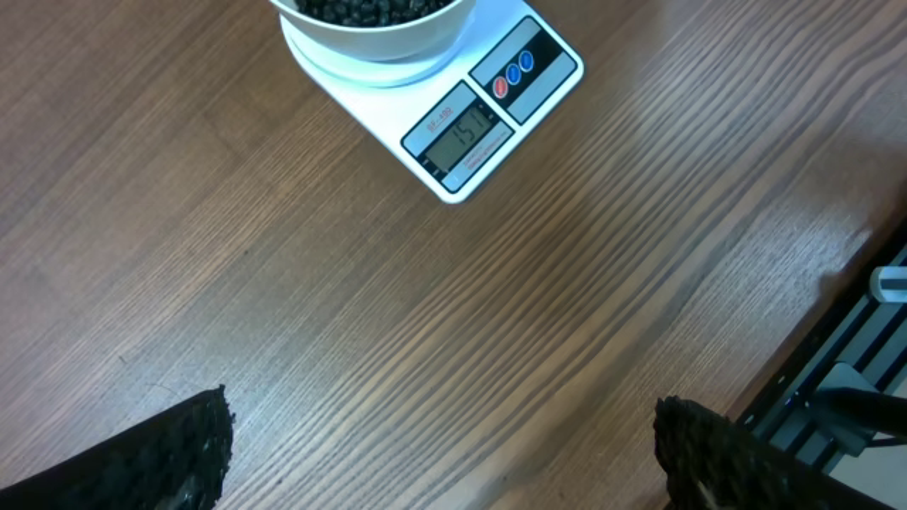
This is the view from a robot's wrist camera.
Prompt: For alignment with the scale at (451, 104), how should the TCP move sideways and vertically in the tool frame?
Response: left by 0.3 centimetres and up by 2.5 centimetres

Prompt: How far forward is the scale at (451, 104), measured from the fingertips along where the gripper points?
Response: 27.5 centimetres

